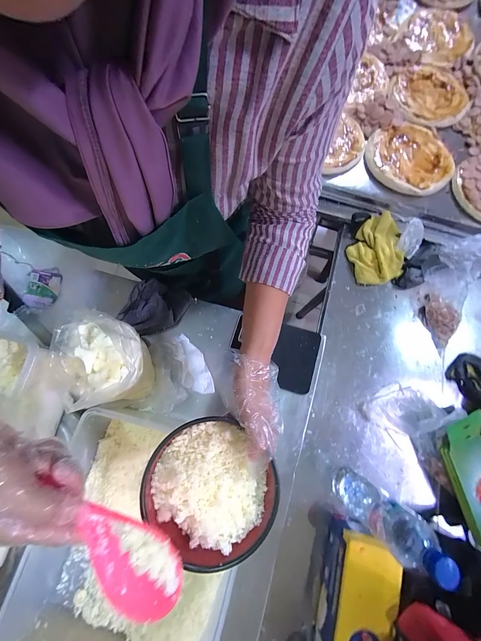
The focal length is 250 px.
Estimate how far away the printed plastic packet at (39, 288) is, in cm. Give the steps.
Opposite edges: (42, 269), (42, 308)
Actual size ≈ 8.4 cm
Size in pixels = 308 - 269 = 39 px
Distance = focal length · actual size / size in pixels = 250 · 8.4 / 39 = 53.8 cm
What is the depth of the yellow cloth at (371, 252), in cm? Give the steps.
Opposite edges: (375, 215), (375, 285)
Actual size ≈ 16.7 cm
Size in pixels = 285 - 215 = 70 px
Distance = focal length · actual size / size in pixels = 250 · 16.7 / 70 = 59.6 cm
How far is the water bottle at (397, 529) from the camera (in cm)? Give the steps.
Opposite edges: (336, 471), (459, 585)
Actual size ≈ 26.5 cm
Size in pixels = √((459 - 336)² + (585 - 471)²) = 168 px
Distance = focal length · actual size / size in pixels = 250 · 26.5 / 168 = 39.4 cm
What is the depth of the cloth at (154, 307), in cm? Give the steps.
Opposite edges: (171, 286), (140, 336)
Actual size ≈ 12.4 cm
Size in pixels = √((171 - 140)² + (336 - 286)²) = 59 px
Distance = focal length · actual size / size in pixels = 250 · 12.4 / 59 = 52.5 cm
